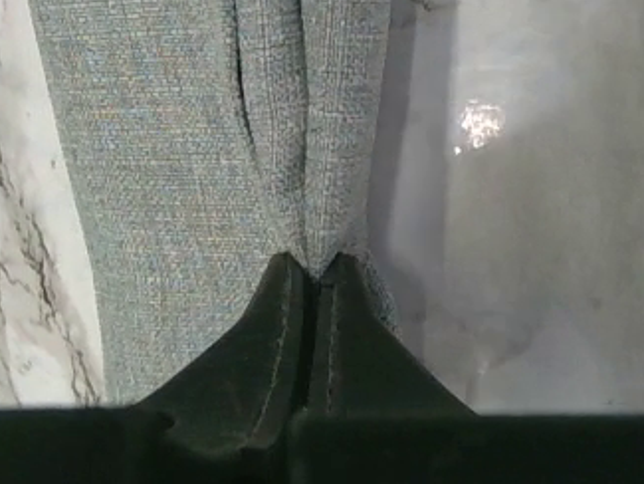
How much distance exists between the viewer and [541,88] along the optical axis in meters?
0.135

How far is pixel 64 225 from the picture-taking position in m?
0.209

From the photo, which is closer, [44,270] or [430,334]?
[430,334]

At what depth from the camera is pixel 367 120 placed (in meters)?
0.137

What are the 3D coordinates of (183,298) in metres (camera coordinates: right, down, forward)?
(-0.030, 0.012, 0.171)

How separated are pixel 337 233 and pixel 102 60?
63mm

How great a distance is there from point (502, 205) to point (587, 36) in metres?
0.035

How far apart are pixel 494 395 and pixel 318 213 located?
56 millimetres

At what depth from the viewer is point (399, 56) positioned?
146 mm

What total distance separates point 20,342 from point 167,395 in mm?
166

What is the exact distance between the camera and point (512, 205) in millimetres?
145

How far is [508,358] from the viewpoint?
0.157m

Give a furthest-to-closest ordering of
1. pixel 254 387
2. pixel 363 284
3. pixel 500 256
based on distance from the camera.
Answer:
pixel 500 256, pixel 363 284, pixel 254 387

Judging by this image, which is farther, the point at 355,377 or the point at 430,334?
the point at 430,334

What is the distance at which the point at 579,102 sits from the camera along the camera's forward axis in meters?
0.132

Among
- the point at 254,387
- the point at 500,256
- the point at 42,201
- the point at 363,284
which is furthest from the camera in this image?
the point at 42,201

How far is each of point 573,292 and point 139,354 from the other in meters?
0.098

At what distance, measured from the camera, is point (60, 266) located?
21.5 centimetres

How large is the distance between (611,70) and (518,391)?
6.7 cm

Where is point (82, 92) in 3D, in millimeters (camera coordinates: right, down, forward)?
(-51, -32, 165)

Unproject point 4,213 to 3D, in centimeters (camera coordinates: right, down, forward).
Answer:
(-8.8, -0.8, 22.0)

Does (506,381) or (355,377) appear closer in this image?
(355,377)

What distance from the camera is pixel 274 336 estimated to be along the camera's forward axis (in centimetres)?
10.4
